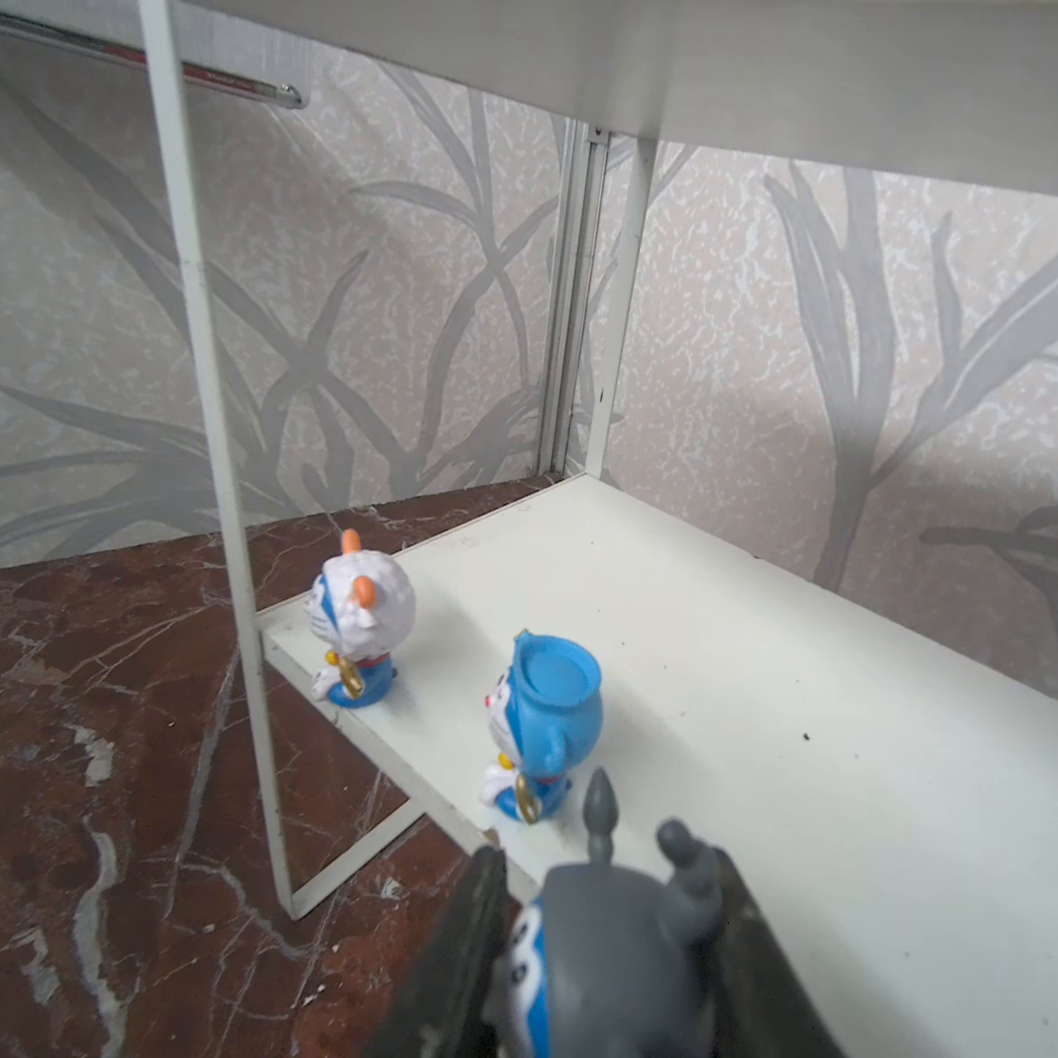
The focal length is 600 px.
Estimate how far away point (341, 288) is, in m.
0.573
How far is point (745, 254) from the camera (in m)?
0.538
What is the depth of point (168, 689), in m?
0.385
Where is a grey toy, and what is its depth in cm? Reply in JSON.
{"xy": [618, 944], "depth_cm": 7.6}
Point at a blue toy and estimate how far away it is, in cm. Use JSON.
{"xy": [545, 715], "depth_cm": 13.9}
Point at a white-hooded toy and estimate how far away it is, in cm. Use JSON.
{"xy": [358, 631], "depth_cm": 16.3}
